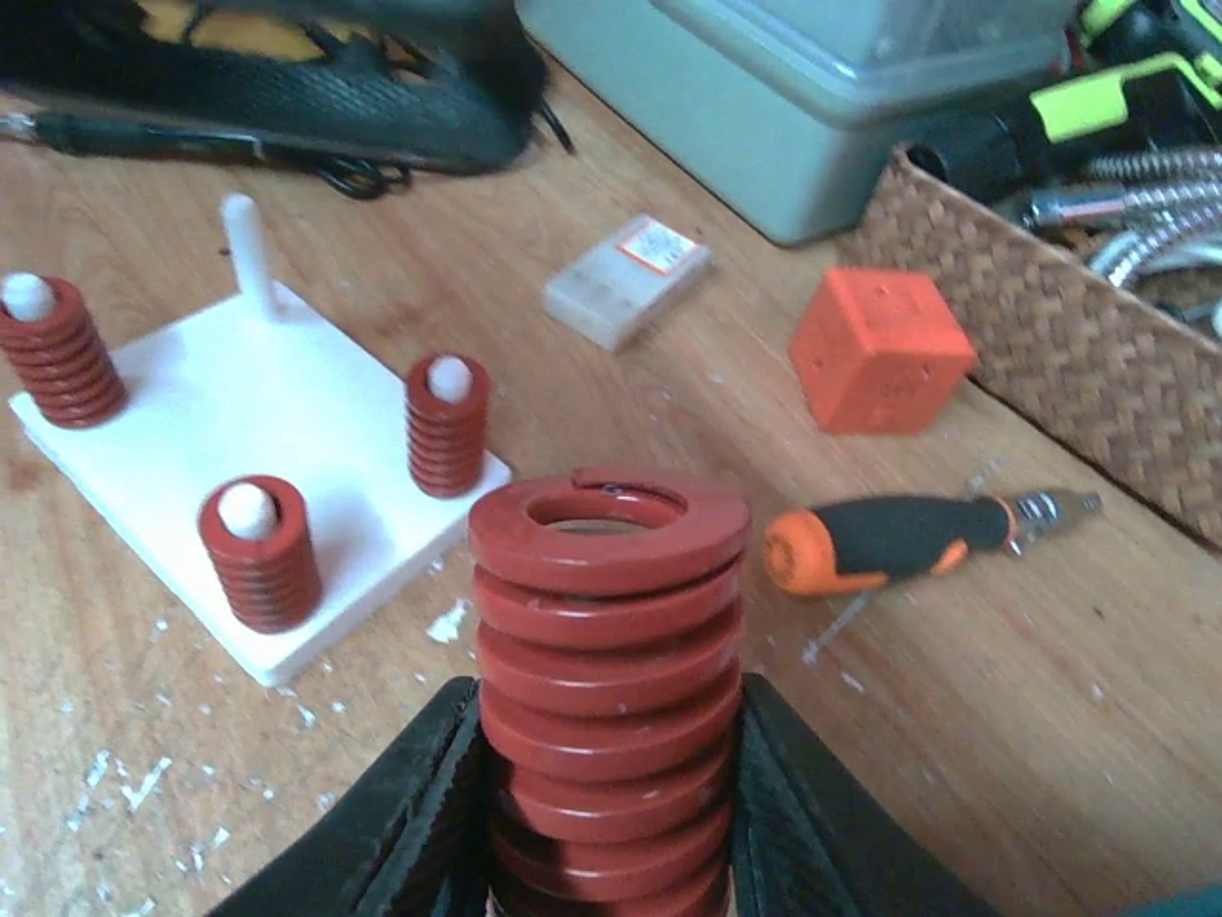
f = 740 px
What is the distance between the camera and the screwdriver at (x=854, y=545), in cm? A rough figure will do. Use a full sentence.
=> The distance from the camera to the screwdriver at (x=854, y=545) is 29 cm.
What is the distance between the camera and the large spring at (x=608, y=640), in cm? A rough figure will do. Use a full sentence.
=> The distance from the camera to the large spring at (x=608, y=640) is 7 cm.
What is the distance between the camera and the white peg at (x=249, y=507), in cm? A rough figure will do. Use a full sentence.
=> The distance from the camera to the white peg at (x=249, y=507) is 21 cm.
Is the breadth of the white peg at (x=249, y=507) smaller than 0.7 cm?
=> no
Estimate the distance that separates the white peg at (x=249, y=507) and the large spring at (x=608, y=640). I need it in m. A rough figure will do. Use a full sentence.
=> The large spring at (x=608, y=640) lies at a distance from the white peg at (x=249, y=507) of about 0.18 m.
